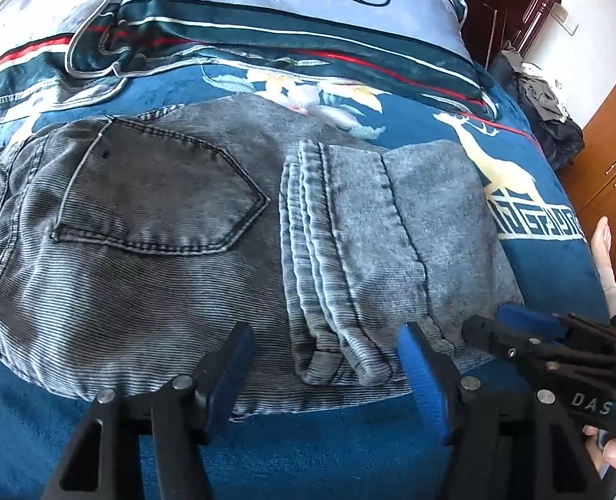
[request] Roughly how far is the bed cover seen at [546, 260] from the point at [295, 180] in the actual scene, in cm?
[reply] about 28.9 cm
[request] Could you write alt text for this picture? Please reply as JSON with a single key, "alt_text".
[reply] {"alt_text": "Grey denim shorts, partly folded, lying on a blue patterned bed cover with black gripper parts in the foreground."}
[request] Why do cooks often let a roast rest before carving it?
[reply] Resting helps the meat hold on to its juices, so less runs out when it is carved.
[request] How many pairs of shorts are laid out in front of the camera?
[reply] There is one pair of shorts, partly folded over.
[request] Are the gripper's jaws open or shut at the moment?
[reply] The gripper is open, with a clear gap between its jaws.
